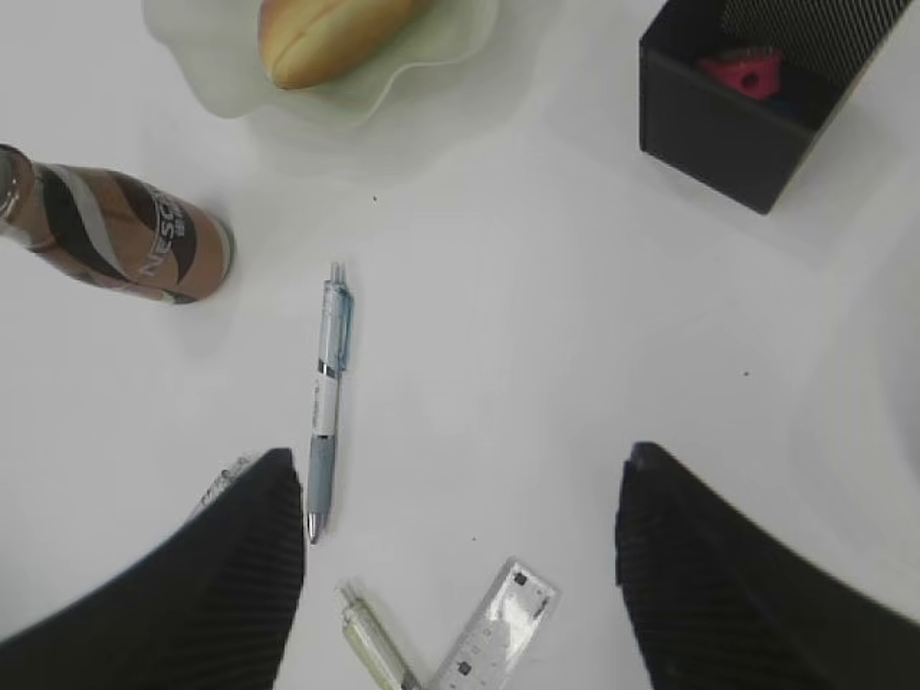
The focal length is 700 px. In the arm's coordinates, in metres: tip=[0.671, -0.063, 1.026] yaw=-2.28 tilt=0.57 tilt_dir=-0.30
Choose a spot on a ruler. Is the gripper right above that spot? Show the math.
Ruler: pixel (519, 603)
Where the gripper would land: (566, 410)
Error right in the picture ≈ -0.024 m
Error up in the picture ≈ -0.092 m
Picture right, in the arm's axes = (cos(yaw), sin(yaw)) = (cos(-2.28), sin(-2.28)) = (-0.651, -0.759)
Picture up, in the arm's axes = (-sin(yaw), cos(yaw)) = (0.759, -0.651)
Move = error right · picture right + error up · picture up = -0.024 · (-0.651, -0.759) + (-0.092) · (0.759, -0.651) = (-0.054, 0.078) m
New position = tip + move = (0.671, -0.063) + (-0.054, 0.078) = (0.617, 0.015) m
Distance to move = √((-0.054)² + 0.078²) = 0.095 m
Lined up (within 0.02 m)? 0.095 ≥ 0.02, so no
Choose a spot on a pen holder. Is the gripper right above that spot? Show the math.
Pen holder: pixel (742, 144)
Where the gripper would land: (566, 410)
Error right in the picture ≈ 0.076 m
Error up in the picture ≈ 0.107 m
Picture right, in the arm's axes = (cos(yaw), sin(yaw)) = (cos(-2.28), sin(-2.28)) = (-0.651, -0.759)
Picture up, in the arm's axes = (-sin(yaw), cos(yaw)) = (0.759, -0.651)
Move = error right · picture right + error up · picture up = 0.076 · (-0.651, -0.759) + 0.107 · (0.759, -0.651) = (0.032, -0.127) m
New position = tip + move = (0.671, -0.063) + (0.032, -0.127) = (0.703, -0.190) m
Distance to move = √(0.032² + (-0.127)²) = 0.131 m
Lined up (within 0.02 m)? 0.131 ≥ 0.02, so no
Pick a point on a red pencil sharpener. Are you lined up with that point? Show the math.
Red pencil sharpener: pixel (749, 71)
Where the gripper would land: (566, 410)
Error right in the picture ≈ 0.084 m
Error up in the picture ≈ 0.147 m
Picture right, in the arm's axes = (cos(yaw), sin(yaw)) = (cos(-2.28), sin(-2.28)) = (-0.651, -0.759)
Picture up, in the arm's axes = (-sin(yaw), cos(yaw)) = (0.759, -0.651)
Move = error right · picture right + error up · picture up = 0.084 · (-0.651, -0.759) + 0.147 · (0.759, -0.651) = (0.057, -0.159) m
New position = tip + move = (0.671, -0.063) + (0.057, -0.159) = (0.728, -0.222) m
Distance to move = √(0.057² + (-0.159)²) = 0.169 m
Lined up (within 0.02 m)? 0.169 ≥ 0.02, so no
